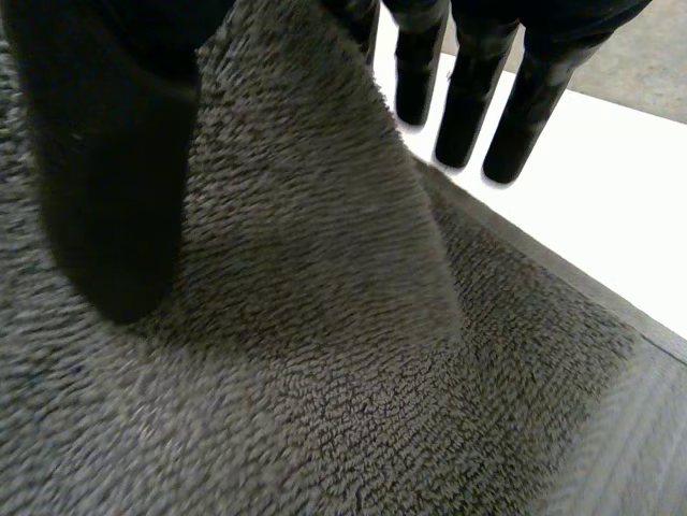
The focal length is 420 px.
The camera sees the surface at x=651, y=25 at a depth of 51.7cm.
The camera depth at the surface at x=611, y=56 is 56.0cm.
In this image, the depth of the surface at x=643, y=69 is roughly 53.3cm.
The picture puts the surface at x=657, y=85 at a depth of 52.4cm.
